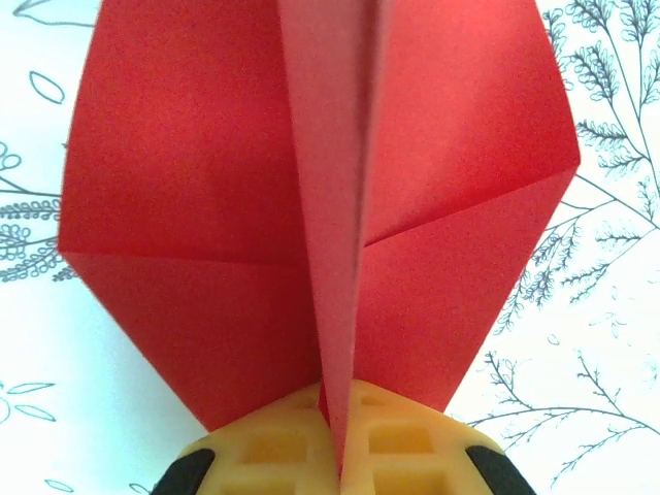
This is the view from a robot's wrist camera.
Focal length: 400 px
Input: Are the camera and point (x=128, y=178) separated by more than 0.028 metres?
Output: yes
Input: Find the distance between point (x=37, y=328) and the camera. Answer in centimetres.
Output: 7.1 centimetres, roughly.
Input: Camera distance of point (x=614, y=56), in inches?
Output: Maybe 3.8 inches.
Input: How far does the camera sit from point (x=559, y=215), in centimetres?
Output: It's roughly 10.3 centimetres from the lens.
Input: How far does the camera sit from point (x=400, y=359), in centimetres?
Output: Roughly 8.7 centimetres from the viewpoint.
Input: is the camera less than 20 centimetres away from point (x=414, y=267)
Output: yes
